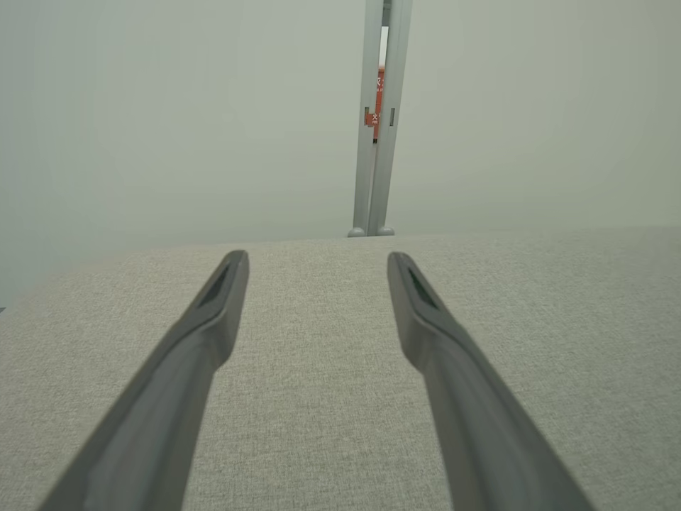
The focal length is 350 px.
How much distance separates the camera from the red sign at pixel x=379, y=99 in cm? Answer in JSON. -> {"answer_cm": 67.9}
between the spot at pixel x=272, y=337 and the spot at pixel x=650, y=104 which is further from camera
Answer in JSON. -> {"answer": "spot at pixel x=650, y=104"}
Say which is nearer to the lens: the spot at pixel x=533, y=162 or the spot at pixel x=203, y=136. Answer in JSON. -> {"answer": "spot at pixel x=203, y=136"}
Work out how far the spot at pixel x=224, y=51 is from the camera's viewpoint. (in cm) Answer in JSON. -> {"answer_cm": 58.0}
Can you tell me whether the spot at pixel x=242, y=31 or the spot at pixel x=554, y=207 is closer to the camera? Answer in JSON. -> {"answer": "spot at pixel x=242, y=31"}
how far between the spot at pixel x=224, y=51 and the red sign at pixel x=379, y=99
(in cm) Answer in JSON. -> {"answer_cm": 30.3}
